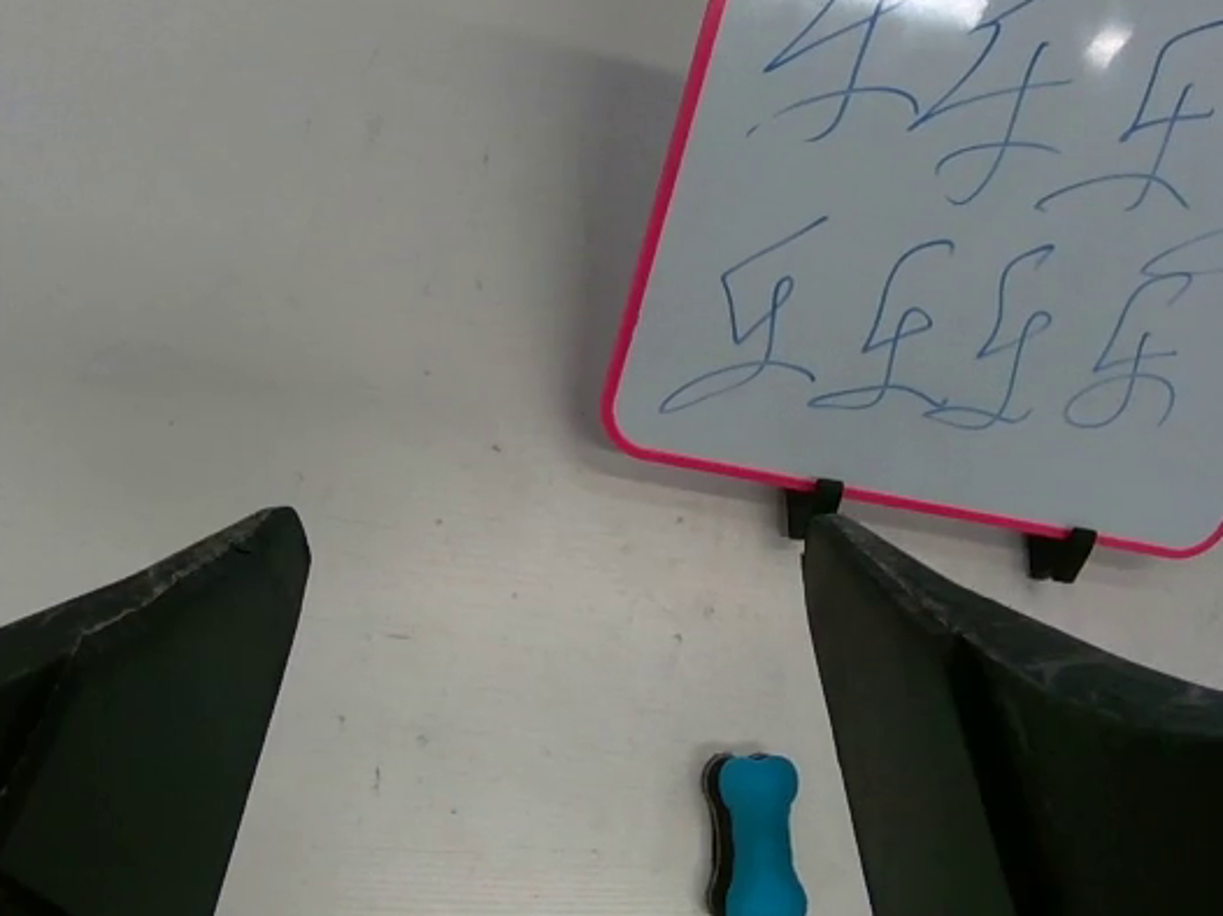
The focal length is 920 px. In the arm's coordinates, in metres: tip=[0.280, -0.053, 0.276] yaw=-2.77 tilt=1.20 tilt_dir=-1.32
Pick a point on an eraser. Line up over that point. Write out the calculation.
Eraser: pixel (756, 845)
Going straight down, the gripper lands at: (391, 641)
Offset right in the image: about 0.158 m
Offset up in the image: about -0.084 m
Image right, in the arm's axes = (cos(yaw), sin(yaw)) = (cos(-2.77), sin(-2.77)) = (-0.932, -0.363)
Image up, in the arm's axes = (-sin(yaw), cos(yaw)) = (0.363, -0.932)
Move = offset right * image right + offset up * image up = 0.158 * (-0.932, -0.363) + (-0.084) * (0.363, -0.932) = (-0.178, 0.021) m
New position = tip + move = (0.280, -0.053) + (-0.178, 0.021) = (0.102, -0.032) m
Length of the move = sqrt((-0.178)^2 + 0.021^2) = 0.179 m
Lined up to begin with (within 0.02 m)? 0.179 >= 0.02, so no
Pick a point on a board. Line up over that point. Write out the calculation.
Board: pixel (973, 212)
Going straight down, the gripper lands at: (391, 641)
Offset right in the image: about 0.226 m
Offset up in the image: about 0.179 m
Image right, in the arm's axes = (cos(yaw), sin(yaw)) = (cos(-2.77), sin(-2.77)) = (-0.932, -0.363)
Image up, in the arm's axes = (-sin(yaw), cos(yaw)) = (0.363, -0.932)
Move = offset right * image right + offset up * image up = 0.226 * (-0.932, -0.363) + 0.179 * (0.363, -0.932) = (-0.146, -0.249) m
New position = tip + move = (0.280, -0.053) + (-0.146, -0.249) = (0.134, -0.302) m
Length of the move = sqrt((-0.146)^2 + (-0.249)^2) = 0.289 m
Lined up to begin with (within 0.02 m)? 0.289 >= 0.02, so no
